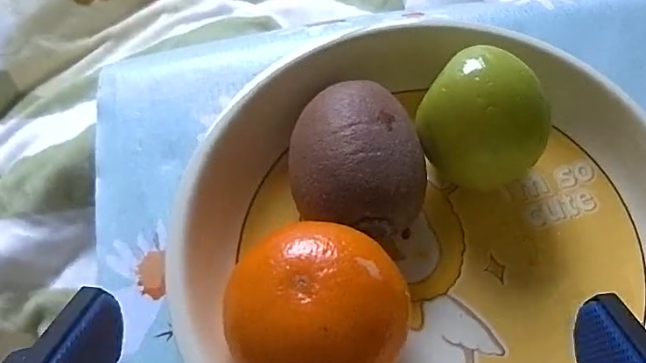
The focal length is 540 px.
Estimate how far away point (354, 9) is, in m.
0.505
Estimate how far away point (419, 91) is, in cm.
23.6
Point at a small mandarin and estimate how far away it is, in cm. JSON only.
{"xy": [312, 301], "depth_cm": 14.1}
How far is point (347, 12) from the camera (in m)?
0.497
